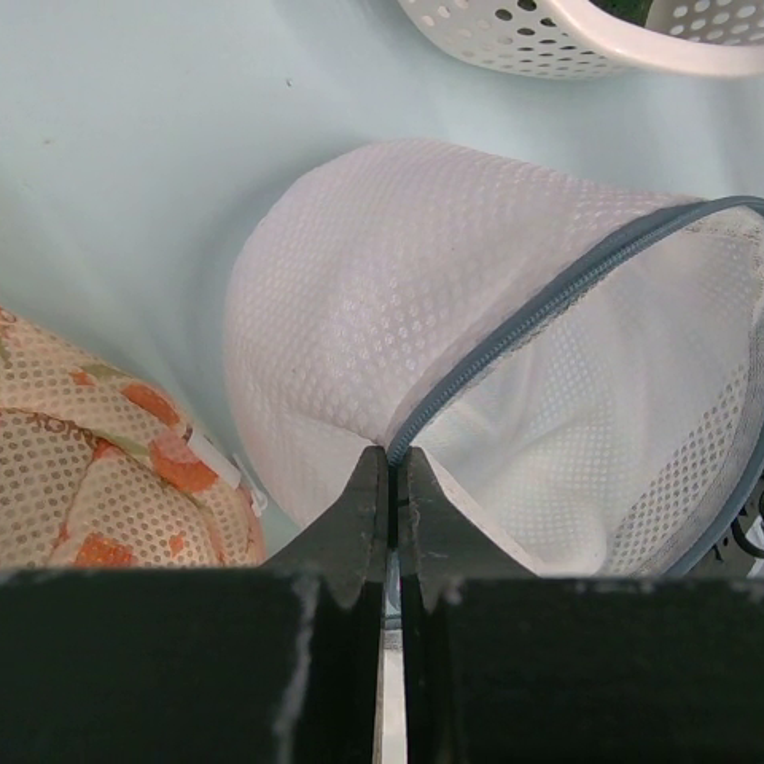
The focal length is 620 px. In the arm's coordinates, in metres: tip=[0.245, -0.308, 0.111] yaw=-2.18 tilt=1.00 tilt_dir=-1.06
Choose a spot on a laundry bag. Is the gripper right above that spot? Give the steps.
Laundry bag: pixel (578, 341)
Going straight down, the gripper lands at: (246, 429)
Offset right in the image ≈ 0.114 m
Offset up in the image ≈ 0.033 m
Image right, in the arm's axes = (cos(yaw), sin(yaw)) = (cos(-2.18), sin(-2.18)) = (-0.572, -0.820)
Image up, in the arm's axes = (-sin(yaw), cos(yaw)) = (0.820, -0.572)
Move = offset right * image right + offset up * image up = 0.114 * (-0.572, -0.820) + 0.033 * (0.820, -0.572) = (-0.038, -0.112) m
New position = tip + move = (0.245, -0.308) + (-0.038, -0.112) = (0.207, -0.420) m
Distance to move = sqrt((-0.038)^2 + (-0.112)^2) = 0.118 m
Lined up (within 0.02 m)? 0.118 >= 0.02, so no
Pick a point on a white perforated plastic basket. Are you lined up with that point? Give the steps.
White perforated plastic basket: pixel (535, 38)
Going straight down, the gripper lands at: (246, 429)
Offset right in the image ≈ 0.095 m
Offset up in the image ≈ 0.149 m
Image right, in the arm's axes = (cos(yaw), sin(yaw)) = (cos(-2.18), sin(-2.18)) = (-0.572, -0.820)
Image up, in the arm's axes = (-sin(yaw), cos(yaw)) = (0.820, -0.572)
Move = offset right * image right + offset up * image up = 0.095 * (-0.572, -0.820) + 0.149 * (0.820, -0.572) = (0.068, -0.163) m
New position = tip + move = (0.245, -0.308) + (0.068, -0.163) = (0.313, -0.471) m
Distance to move = sqrt(0.068^2 + (-0.163)^2) = 0.177 m
Lined up (within 0.02 m)? 0.177 >= 0.02, so no
